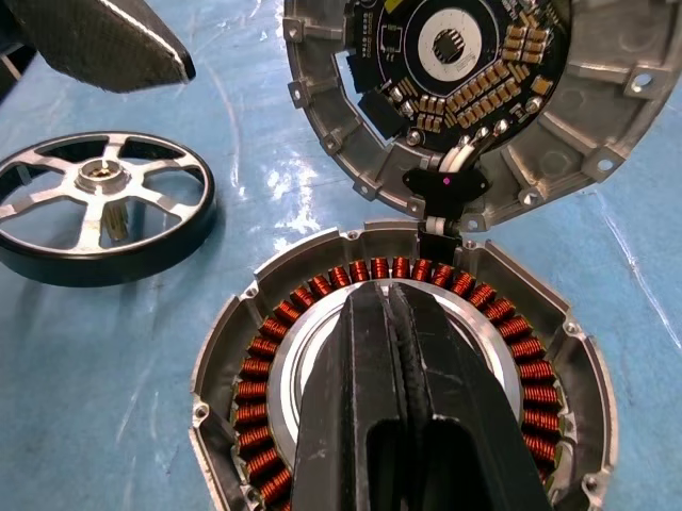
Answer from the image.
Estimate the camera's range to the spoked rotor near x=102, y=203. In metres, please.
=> 0.156 m
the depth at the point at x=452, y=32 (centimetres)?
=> 9.7 cm
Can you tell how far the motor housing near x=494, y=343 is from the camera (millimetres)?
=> 104 mm
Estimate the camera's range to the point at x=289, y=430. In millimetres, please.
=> 97 mm
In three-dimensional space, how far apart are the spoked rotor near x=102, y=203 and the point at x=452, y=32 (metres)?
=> 0.133 m
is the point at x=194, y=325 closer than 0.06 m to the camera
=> no
